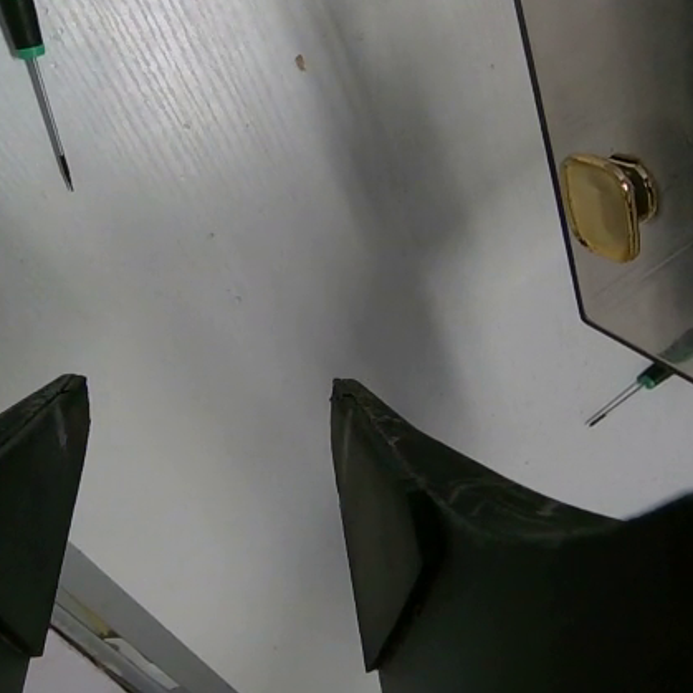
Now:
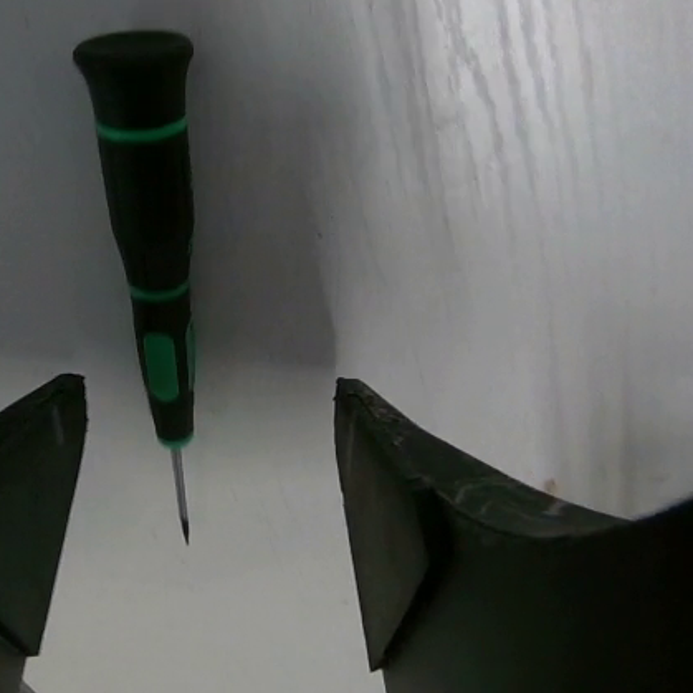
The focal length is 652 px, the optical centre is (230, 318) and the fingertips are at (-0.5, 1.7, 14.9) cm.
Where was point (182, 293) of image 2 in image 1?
out of view
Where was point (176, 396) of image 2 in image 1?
out of view
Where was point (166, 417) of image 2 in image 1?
[17, 17]
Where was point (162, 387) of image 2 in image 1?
out of view
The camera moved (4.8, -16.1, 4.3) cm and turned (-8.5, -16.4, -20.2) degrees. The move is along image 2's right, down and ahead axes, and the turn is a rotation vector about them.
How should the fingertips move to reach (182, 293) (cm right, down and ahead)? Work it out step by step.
Match in image 1: out of view, so can't triangulate
Depth by eye ≈ 13.6 cm
Right of the camera = (x − centre x) × depth ÷ focal length = (182 − 230) × 13.6 ÷ 652 = -1.0 cm
Down from the camera = (y − centre y) × depth ÷ focal length = (293 − 318) × 13.6 ÷ 652 = -0.5 cm
From the fingertips = (right, down, depth) − fingertips = (-1.0, -0.5, 13.6) − (-0.5, 1.7, 14.9) = (-0.5, -2.2, -1.3) cm
If I closed now, would that point be between the fingertips? no
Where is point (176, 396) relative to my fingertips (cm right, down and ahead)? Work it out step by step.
Match in image 1: out of view, so can't triangulate
Depth by eye ≈ 15.2 cm
Right of the camera = (x − centre x) × depth ÷ focal length = (176 − 230) × 15.2 ÷ 652 = -1.3 cm
Down from the camera = (y − centre y) × depth ÷ focal length = (396 − 318) × 15.2 ÷ 652 = 1.8 cm
From the fingertips = (right, down, depth) − fingertips = (-1.3, 1.8, 15.2) − (-0.5, 1.7, 14.9) = (-0.8, 0.1, 0.3) cm
If I closed now, would that point be between the fingertips? yes
